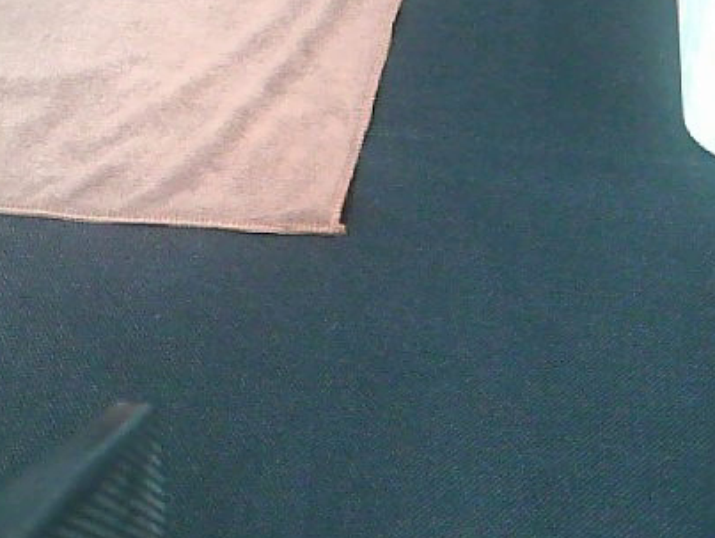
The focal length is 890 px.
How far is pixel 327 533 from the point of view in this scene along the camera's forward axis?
37.1cm

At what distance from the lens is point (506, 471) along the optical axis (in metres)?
0.380

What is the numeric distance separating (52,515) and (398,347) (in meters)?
0.332

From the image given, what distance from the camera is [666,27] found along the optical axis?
1.776ft

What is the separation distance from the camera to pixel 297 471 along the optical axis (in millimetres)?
388

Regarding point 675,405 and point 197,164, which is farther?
point 197,164

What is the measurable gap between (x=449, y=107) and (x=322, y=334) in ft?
0.549

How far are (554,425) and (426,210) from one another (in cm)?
13.6

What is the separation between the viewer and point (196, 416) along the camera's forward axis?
407 millimetres

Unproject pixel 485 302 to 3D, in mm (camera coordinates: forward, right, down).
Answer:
(431, 62, 17)

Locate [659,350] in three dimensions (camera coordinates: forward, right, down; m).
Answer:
(0.408, 0.141, 0.038)

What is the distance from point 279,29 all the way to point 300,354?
0.765 feet

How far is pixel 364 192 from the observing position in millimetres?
478

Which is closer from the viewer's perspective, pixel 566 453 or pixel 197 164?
pixel 566 453

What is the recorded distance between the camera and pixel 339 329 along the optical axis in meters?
0.428

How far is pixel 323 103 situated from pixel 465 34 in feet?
0.347

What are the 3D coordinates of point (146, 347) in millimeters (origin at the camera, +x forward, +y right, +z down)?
(430, -99, 36)

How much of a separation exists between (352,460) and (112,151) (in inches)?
9.07

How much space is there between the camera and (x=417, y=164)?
487 mm

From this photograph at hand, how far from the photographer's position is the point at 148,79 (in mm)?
539
